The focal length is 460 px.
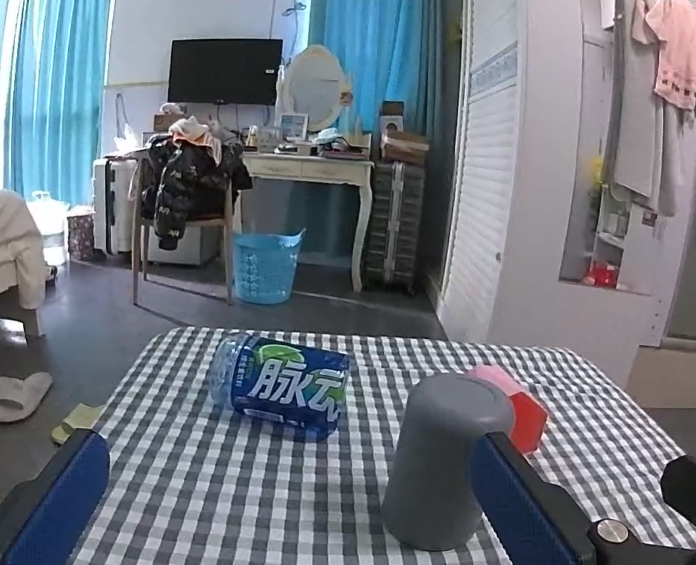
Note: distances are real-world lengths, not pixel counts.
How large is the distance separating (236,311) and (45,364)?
0.91 meters

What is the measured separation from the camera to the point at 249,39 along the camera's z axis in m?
2.56

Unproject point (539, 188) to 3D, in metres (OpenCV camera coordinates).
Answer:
(0.576, -0.282, 1.269)

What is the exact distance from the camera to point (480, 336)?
1.48 metres

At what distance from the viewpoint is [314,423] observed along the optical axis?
36.6cm

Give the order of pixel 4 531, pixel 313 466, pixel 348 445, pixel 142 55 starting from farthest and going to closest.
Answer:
pixel 142 55 → pixel 348 445 → pixel 313 466 → pixel 4 531

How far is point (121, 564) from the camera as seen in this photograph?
0.21 metres

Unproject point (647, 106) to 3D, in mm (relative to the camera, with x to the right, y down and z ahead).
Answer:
(940, -545, 1125)

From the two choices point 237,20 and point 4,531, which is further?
point 237,20

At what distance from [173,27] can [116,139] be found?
2.845ft

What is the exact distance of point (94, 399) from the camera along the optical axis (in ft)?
3.92

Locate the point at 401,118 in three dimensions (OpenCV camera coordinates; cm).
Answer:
(34.5, -100.1, 267.5)

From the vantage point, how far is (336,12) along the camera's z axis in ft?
8.39

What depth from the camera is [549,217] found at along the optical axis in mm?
1288

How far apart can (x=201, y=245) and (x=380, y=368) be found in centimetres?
231.4

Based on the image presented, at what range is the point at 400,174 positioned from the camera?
2386 mm

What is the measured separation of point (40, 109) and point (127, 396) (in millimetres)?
3571

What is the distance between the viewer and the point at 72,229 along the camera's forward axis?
2589 mm

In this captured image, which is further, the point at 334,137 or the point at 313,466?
the point at 334,137

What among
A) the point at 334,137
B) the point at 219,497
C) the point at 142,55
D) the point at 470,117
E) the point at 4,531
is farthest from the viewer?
the point at 142,55

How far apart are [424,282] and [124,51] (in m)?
2.55

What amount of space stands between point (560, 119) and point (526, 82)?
0.488 feet

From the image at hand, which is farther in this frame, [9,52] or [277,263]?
[9,52]
